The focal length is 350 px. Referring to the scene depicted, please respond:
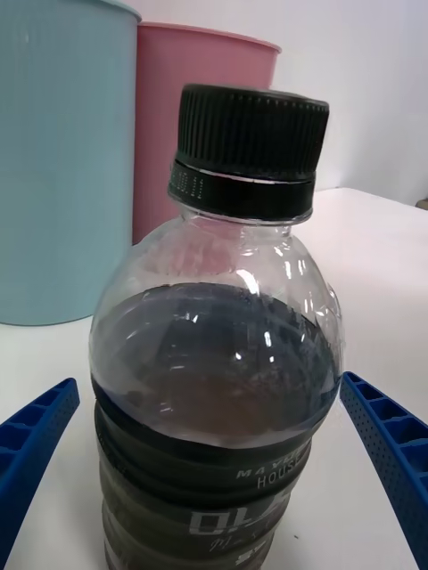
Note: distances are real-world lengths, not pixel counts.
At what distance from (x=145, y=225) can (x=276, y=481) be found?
0.31 meters

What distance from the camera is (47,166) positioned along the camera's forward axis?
8.89 inches

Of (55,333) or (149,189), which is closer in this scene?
(55,333)

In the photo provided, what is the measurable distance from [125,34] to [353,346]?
11.58 inches

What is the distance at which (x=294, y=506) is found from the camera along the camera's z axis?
180 mm

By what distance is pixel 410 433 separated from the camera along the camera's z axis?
4.54 inches

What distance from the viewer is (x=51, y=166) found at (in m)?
0.23

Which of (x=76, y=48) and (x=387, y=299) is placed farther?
(x=387, y=299)

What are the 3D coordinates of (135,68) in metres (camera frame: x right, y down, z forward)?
(-0.063, -0.180, 0.286)

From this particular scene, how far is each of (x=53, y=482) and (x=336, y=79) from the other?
75.4 cm

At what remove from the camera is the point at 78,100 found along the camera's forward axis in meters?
0.22

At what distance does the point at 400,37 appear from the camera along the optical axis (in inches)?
29.14

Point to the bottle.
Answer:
(214, 374)

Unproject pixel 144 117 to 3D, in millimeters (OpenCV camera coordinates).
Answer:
(-60, -149, 305)

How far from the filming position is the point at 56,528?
160 millimetres

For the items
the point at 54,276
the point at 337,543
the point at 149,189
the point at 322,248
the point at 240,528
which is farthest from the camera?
the point at 322,248

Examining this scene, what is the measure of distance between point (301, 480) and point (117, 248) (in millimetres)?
220

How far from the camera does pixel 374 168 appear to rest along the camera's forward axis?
3.106 ft
